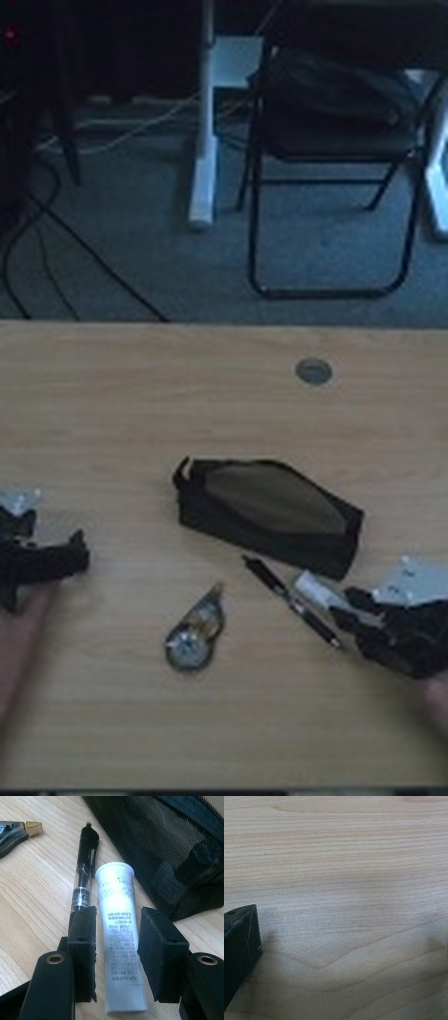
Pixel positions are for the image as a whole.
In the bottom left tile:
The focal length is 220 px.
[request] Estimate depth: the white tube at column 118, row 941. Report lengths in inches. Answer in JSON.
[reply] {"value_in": 3.9}
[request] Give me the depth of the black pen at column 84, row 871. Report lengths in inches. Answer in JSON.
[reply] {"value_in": 6.2}
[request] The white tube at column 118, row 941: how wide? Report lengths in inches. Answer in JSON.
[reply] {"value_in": 0.6}
